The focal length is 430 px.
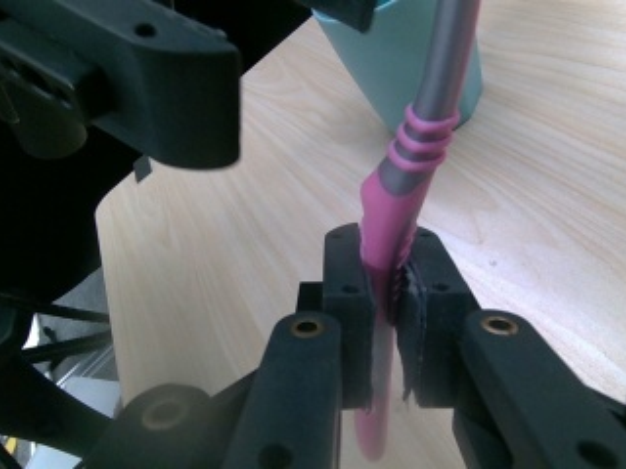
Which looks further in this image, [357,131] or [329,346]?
[357,131]

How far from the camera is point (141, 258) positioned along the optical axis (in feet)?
1.269

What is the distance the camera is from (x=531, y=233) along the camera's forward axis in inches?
8.18

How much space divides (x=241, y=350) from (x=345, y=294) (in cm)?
20.4

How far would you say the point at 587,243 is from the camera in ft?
0.626

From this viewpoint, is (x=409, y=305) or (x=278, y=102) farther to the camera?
(x=278, y=102)

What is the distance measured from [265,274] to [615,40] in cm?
26.6

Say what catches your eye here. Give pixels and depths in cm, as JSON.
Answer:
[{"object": "cup", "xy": [400, 59], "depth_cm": 23.1}]

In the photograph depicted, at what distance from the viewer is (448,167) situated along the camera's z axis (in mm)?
259

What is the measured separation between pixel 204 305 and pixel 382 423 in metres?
0.209

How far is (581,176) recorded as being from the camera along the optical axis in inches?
8.27

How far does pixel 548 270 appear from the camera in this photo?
0.193 meters

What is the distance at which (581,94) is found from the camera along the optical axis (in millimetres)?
237

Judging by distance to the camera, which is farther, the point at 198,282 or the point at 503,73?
the point at 198,282

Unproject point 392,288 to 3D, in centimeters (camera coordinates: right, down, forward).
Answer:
(1.7, 1.2, 9.0)

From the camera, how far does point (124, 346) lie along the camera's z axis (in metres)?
0.329

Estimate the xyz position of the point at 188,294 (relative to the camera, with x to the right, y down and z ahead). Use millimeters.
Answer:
(-93, 45, 325)

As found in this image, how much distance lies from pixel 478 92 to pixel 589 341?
0.170 meters
